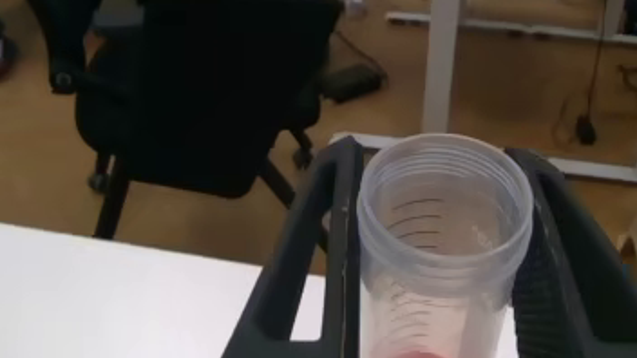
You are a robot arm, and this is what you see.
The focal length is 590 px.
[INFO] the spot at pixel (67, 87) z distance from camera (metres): 0.90
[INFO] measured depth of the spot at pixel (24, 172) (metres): 1.67
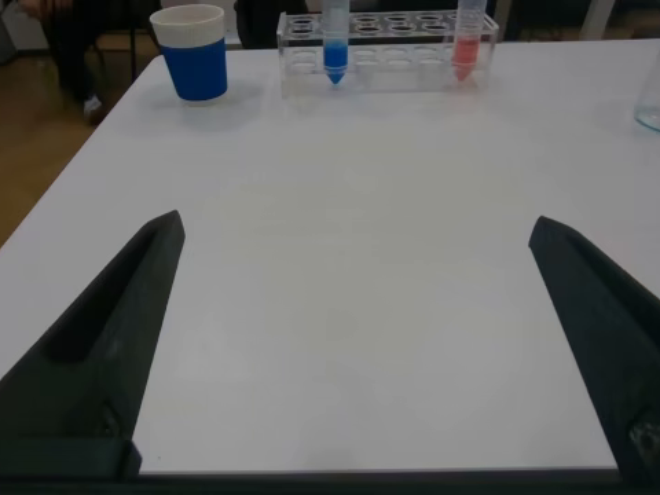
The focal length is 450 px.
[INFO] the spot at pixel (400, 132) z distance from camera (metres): 0.45
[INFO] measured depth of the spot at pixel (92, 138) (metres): 0.45
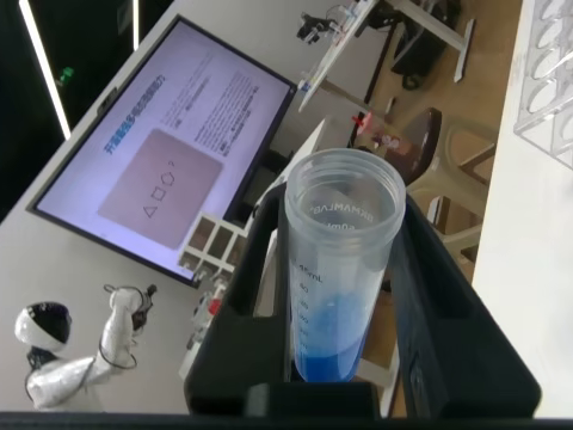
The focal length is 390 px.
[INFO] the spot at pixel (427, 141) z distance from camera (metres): 1.19
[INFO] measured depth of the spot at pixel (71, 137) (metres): 2.87
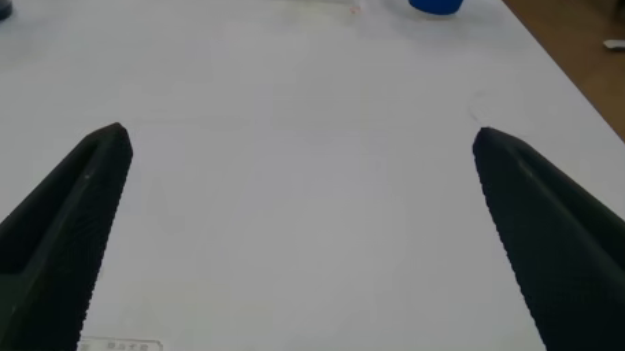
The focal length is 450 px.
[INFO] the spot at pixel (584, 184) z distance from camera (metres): 0.34
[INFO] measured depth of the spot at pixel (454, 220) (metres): 0.30
